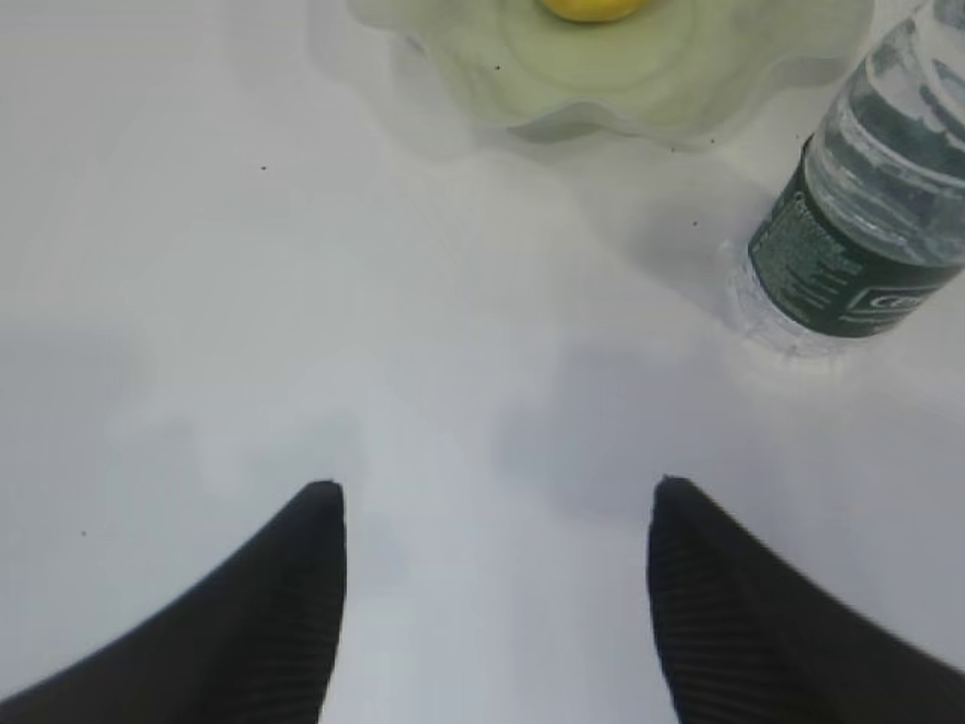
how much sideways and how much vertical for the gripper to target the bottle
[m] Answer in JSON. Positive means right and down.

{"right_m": 0.105, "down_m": -0.022}

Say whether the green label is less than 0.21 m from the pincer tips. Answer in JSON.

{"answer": true}

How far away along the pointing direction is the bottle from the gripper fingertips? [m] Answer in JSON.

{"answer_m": 0.109}

